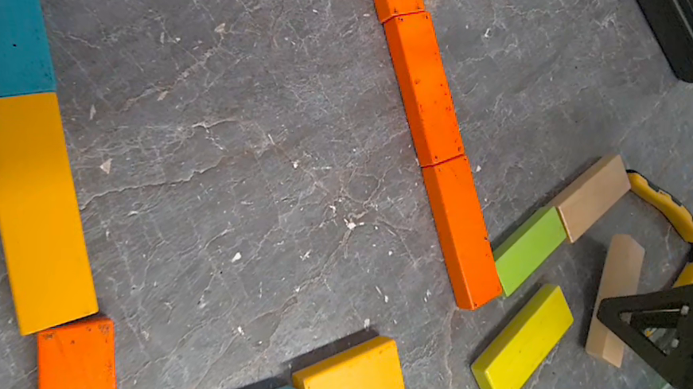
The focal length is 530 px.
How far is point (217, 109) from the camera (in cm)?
27.7
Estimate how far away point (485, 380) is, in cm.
33.5
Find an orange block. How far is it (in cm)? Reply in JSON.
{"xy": [76, 348], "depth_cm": 22.0}
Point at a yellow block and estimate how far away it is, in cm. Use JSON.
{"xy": [18, 123], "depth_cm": 21.8}
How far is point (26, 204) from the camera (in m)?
0.22
